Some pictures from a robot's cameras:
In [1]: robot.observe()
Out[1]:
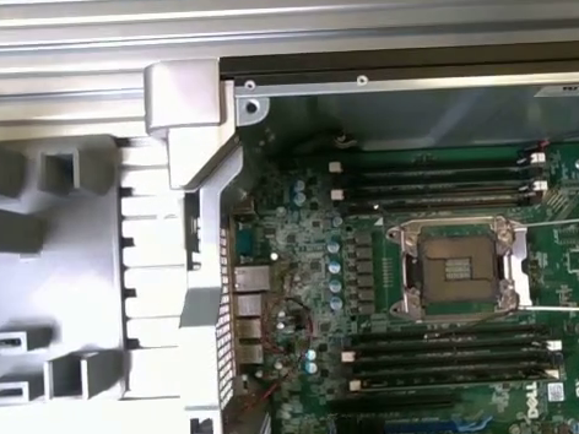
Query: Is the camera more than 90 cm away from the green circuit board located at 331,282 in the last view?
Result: No
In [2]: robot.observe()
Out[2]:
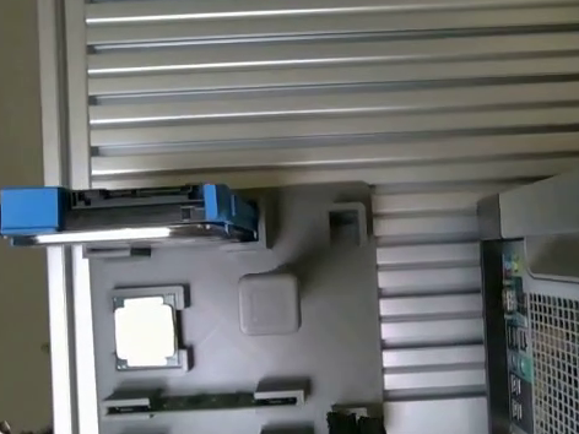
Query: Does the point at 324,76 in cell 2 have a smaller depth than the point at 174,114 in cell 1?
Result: No
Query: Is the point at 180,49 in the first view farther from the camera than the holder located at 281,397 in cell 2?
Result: Yes
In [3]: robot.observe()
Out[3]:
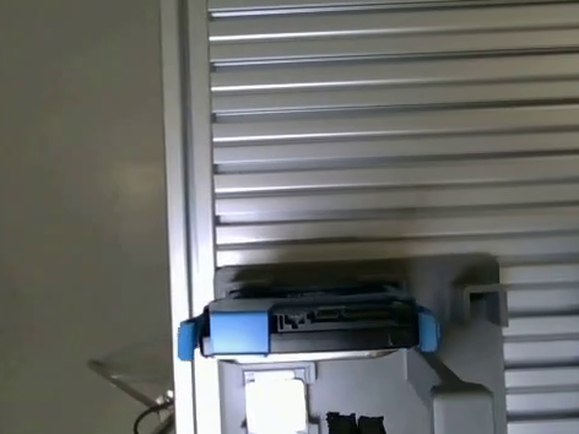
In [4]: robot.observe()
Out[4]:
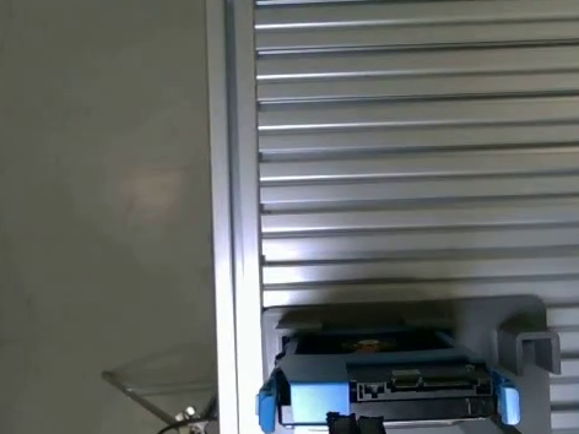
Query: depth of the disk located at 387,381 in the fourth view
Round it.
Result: 21 cm
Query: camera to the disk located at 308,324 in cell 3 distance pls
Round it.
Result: 22 cm
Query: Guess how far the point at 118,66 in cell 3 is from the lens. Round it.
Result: 130 cm
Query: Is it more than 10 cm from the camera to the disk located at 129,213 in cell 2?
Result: Yes
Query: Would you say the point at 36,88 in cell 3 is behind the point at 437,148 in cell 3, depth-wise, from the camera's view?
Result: Yes
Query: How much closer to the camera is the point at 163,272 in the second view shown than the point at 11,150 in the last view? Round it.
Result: 94 cm
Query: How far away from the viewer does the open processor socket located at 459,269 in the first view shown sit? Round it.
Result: 35 cm
